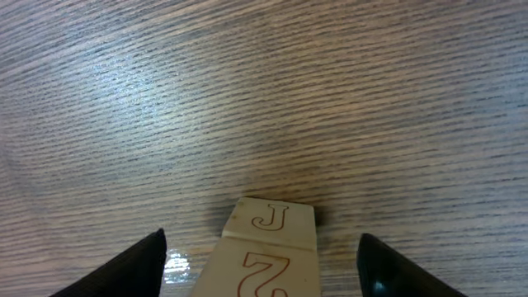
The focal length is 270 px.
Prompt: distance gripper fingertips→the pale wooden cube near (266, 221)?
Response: ~0.3 inches.

